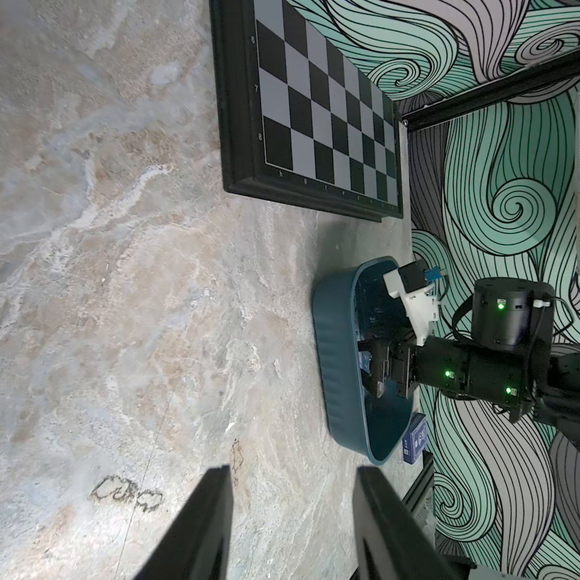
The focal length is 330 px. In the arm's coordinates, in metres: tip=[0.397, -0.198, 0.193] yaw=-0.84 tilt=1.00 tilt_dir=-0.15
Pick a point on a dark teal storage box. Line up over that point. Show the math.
Dark teal storage box: at (365, 303)
Spot straight below the gripper: (77, 397)
Gap right in the picture ≈ 0.393 m
Gap up in the picture ≈ 0.079 m
Picture right, in the arm's axes = (cos(yaw), sin(yaw)) = (cos(-0.84), sin(-0.84)) = (0.667, -0.745)
Picture up, in the arm's axes = (-sin(yaw), cos(yaw)) = (0.745, 0.667)
Move = gap right × picture right + gap up × picture up = 0.393 × (0.667, -0.745) + 0.079 × (0.745, 0.667) = (0.321, -0.240) m
Goal = tip + move = (0.397, -0.198) + (0.321, -0.240) = (0.718, -0.438) m
Length of the move = √(0.321² + (-0.240)²) = 0.401 m
Lined up before moving (within 0.02 m)? 0.401 ≥ 0.02, so no
